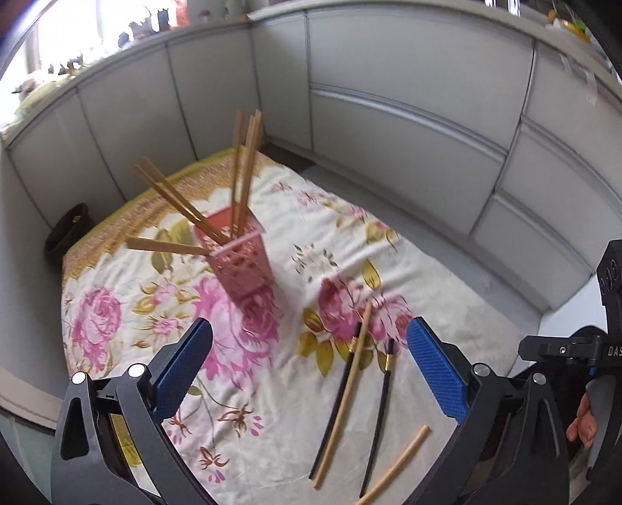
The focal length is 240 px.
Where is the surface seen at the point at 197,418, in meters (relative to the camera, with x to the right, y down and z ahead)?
(-0.134, 0.194, 0.211)

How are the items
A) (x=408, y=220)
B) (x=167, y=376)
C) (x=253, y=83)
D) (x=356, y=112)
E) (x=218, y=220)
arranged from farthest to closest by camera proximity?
(x=253, y=83), (x=408, y=220), (x=356, y=112), (x=218, y=220), (x=167, y=376)

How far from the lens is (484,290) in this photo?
633 mm

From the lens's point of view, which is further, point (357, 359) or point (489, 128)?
point (489, 128)

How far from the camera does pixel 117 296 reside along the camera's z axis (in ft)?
1.029

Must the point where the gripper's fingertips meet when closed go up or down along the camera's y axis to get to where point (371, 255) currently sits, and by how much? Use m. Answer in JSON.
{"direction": "up", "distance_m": 0.034}

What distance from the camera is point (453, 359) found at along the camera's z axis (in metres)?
0.073

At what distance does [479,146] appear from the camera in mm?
461

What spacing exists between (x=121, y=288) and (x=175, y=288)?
0.124 meters

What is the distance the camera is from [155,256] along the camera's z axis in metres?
0.369

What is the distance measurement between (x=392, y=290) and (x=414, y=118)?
53.8cm

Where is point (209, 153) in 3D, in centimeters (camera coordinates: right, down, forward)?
(-50.4, -49.9, 103.7)

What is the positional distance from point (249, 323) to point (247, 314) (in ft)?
0.046

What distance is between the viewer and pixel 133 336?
274mm

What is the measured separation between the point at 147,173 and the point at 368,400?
0.372 metres

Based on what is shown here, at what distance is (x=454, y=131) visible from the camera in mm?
494

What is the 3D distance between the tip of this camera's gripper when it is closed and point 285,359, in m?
0.161

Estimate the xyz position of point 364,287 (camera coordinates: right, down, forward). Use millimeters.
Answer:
(72, 45, 317)

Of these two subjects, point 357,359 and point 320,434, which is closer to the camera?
point 320,434

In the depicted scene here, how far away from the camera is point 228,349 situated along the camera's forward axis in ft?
0.890

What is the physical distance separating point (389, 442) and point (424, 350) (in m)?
0.192

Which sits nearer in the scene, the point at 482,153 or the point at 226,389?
the point at 226,389

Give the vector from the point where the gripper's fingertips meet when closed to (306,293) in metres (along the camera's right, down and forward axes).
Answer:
(-0.005, 0.017, 0.186)

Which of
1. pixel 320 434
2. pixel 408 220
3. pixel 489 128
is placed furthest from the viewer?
pixel 408 220

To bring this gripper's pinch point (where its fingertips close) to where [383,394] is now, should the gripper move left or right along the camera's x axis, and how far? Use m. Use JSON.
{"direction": "right", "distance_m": 0.081}

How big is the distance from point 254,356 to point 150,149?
1.006m

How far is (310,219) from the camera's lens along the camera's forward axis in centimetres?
40.8
